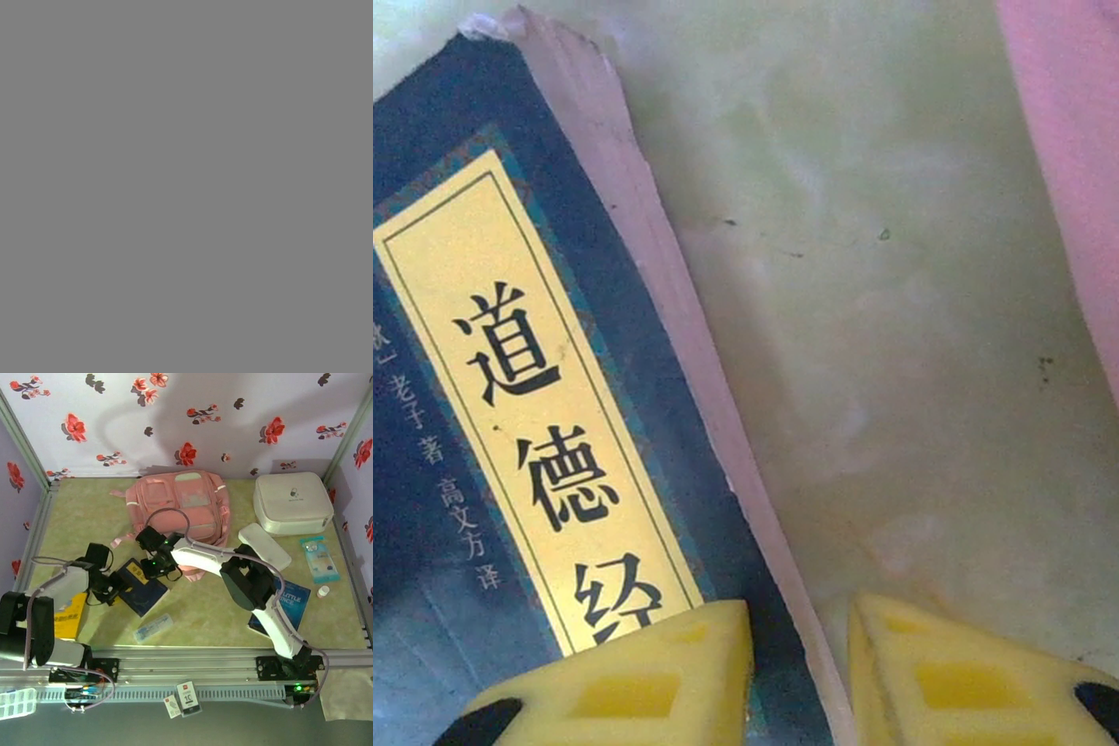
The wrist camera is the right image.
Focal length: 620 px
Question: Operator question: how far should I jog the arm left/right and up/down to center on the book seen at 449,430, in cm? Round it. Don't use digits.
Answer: six centimetres left, then two centimetres up

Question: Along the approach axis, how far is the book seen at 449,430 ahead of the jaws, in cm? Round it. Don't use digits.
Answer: two centimetres

